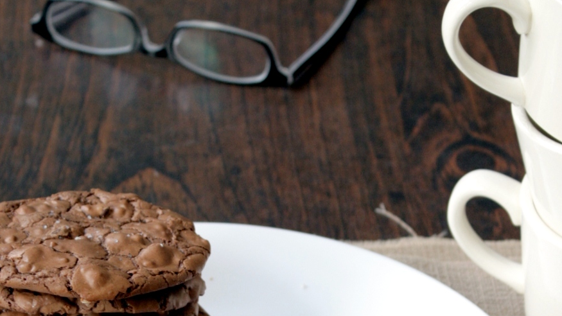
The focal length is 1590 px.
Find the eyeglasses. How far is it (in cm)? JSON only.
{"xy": [189, 36], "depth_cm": 75.2}
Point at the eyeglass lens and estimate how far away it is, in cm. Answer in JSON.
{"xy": [221, 53], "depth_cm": 74.8}
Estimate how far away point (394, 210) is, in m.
0.668
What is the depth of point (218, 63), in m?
0.744
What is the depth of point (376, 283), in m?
0.588
